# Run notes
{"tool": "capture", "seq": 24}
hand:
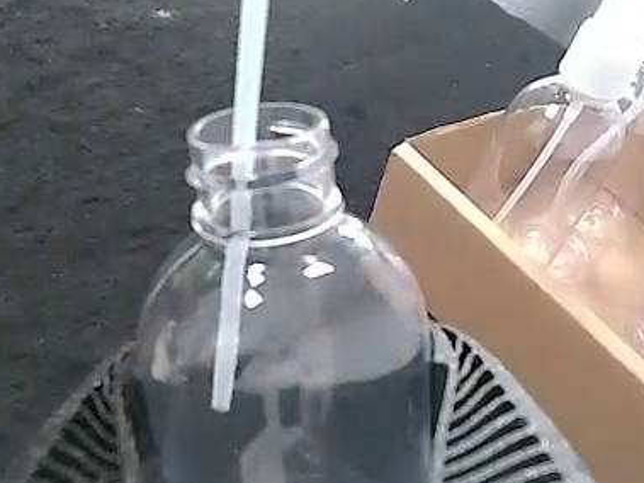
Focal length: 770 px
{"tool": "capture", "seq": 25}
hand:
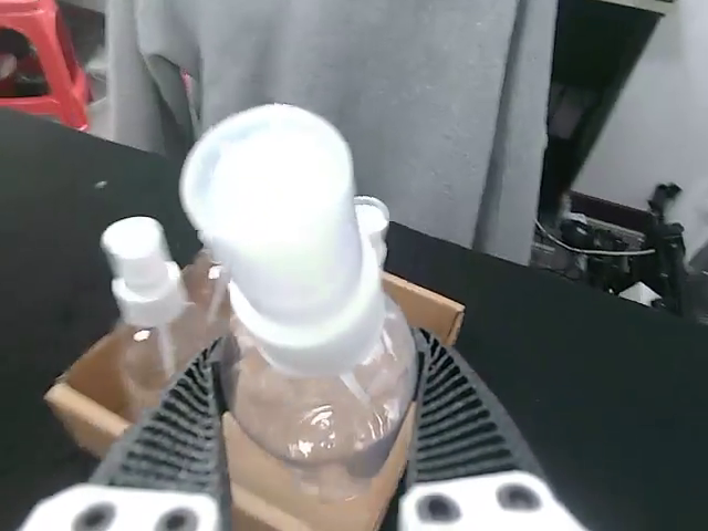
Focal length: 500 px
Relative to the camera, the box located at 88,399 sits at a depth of 22.7 centimetres.
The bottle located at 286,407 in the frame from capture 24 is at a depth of 11.3 centimetres.
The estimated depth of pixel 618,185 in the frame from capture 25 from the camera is 146.5 centimetres.
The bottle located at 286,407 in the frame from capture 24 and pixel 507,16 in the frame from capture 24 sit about 43.8 centimetres from each other.
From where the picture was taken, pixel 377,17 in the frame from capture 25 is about 51.0 centimetres away.
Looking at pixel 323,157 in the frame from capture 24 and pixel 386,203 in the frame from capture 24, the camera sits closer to pixel 323,157 in the frame from capture 24.
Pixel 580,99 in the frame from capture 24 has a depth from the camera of 25.1 centimetres.
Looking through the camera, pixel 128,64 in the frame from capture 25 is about 58.3 centimetres away.
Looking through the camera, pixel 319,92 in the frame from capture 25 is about 54.8 centimetres away.
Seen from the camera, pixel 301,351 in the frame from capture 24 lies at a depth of 11.2 centimetres.
